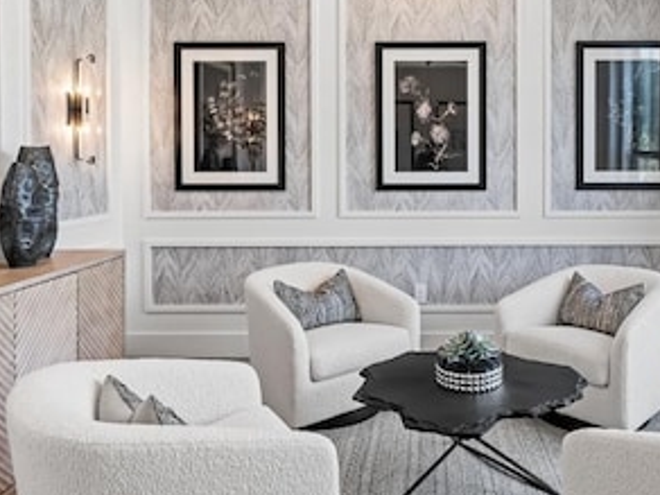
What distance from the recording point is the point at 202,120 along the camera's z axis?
501 cm

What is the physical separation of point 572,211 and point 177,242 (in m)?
2.72

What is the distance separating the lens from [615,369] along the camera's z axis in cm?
332

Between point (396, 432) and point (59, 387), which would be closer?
point (59, 387)

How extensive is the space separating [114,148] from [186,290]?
3.53ft

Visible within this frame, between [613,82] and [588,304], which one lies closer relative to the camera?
[588,304]

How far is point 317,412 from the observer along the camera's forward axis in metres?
3.64

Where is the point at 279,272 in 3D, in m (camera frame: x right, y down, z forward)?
(-0.27, 0.13, 4.19)

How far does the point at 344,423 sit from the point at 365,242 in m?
1.48

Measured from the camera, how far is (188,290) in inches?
204

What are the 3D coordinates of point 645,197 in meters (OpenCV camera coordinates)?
(2.15, -0.33, 4.66)

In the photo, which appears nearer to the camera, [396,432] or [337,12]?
[396,432]

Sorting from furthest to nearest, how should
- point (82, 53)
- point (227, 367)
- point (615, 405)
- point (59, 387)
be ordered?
point (82, 53)
point (615, 405)
point (227, 367)
point (59, 387)

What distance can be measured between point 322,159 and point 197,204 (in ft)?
3.00

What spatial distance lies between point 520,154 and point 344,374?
2.02 metres

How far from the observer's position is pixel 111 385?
2347 millimetres

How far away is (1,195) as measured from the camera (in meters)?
3.53

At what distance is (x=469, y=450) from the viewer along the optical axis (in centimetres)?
317

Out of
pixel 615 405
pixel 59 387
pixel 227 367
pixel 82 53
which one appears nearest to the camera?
pixel 59 387

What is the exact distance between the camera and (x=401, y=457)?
3.35 m

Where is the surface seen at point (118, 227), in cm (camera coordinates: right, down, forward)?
(-139, -16, 508)

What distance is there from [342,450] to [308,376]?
38 centimetres

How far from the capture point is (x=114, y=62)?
495 centimetres
